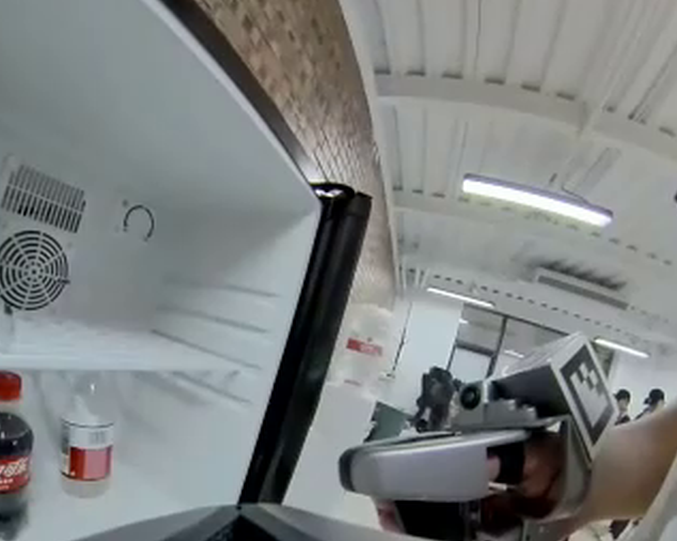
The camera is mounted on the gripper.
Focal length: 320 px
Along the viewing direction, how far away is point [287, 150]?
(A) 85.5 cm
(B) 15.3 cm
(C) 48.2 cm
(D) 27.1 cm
(D)
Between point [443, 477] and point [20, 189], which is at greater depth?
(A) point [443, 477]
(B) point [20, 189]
(B)
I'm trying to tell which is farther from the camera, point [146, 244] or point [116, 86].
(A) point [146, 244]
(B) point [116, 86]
(A)
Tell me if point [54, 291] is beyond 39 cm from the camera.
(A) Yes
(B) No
(B)
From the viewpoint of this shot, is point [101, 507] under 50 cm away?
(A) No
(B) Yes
(B)
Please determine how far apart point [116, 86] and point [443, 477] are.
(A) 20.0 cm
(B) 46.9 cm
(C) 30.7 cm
(C)
